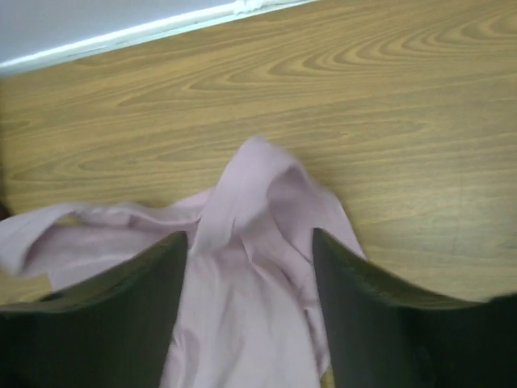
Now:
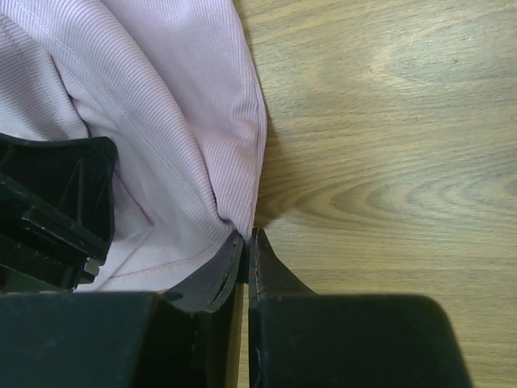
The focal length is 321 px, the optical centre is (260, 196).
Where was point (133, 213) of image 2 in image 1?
out of view
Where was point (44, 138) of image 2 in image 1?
out of view
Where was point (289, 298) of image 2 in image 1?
on the gripper
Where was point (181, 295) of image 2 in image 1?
on the gripper
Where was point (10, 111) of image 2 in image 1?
out of view
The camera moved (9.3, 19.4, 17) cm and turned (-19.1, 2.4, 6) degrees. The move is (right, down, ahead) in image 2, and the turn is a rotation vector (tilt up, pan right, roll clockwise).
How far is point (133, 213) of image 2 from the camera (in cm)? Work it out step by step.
Same point in image 1: out of view, so can't triangulate
Depth: about 21.4 cm
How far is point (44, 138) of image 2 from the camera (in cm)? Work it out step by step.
Same point in image 1: out of view, so can't triangulate
Depth: about 20.0 cm
